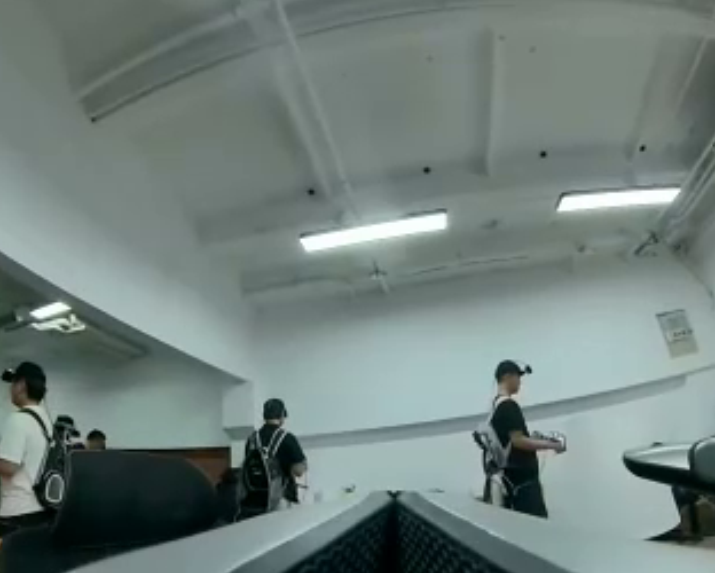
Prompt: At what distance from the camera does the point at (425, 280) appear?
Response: 13.8 feet

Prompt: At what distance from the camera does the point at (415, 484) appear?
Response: 11.0 feet

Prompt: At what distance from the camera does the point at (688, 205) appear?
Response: 9.7 feet

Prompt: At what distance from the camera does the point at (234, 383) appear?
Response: 13.3 feet

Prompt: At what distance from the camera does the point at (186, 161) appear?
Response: 9.5 feet

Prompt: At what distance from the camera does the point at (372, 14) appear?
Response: 6.2 feet

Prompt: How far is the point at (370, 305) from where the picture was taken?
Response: 14.0 feet

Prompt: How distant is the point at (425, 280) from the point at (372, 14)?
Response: 9.6 feet

